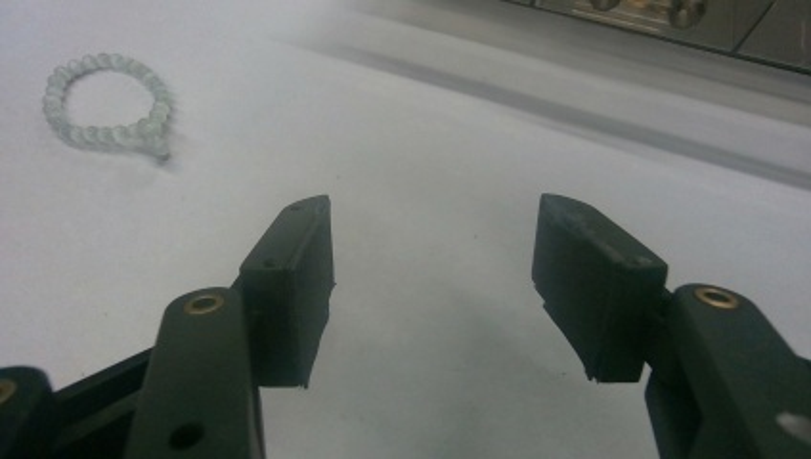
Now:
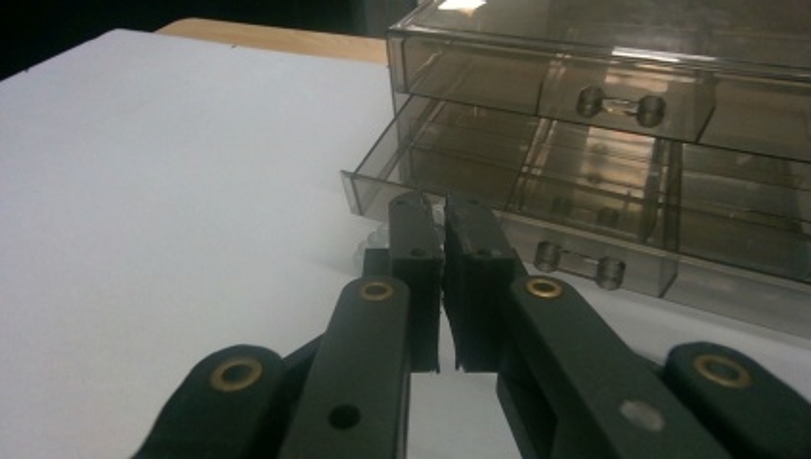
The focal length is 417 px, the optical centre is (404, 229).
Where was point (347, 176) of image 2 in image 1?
out of view
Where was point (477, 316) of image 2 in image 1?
on the gripper
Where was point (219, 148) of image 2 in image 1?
out of view
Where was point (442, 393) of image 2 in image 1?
[462, 173]
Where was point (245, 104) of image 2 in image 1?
out of view
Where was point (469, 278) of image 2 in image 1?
on the gripper
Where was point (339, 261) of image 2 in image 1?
[325, 45]
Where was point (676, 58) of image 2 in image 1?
out of view
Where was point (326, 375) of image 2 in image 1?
on the gripper
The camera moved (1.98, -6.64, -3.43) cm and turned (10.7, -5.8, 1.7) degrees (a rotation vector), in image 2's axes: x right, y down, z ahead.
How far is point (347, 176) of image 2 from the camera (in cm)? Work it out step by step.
In image 1: out of view, so can't triangulate
Estimated depth ≈ 19.8 cm
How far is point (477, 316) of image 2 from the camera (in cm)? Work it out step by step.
In image 1: it moves with the camera, so can't triangulate
Estimated depth ≈ 8.2 cm
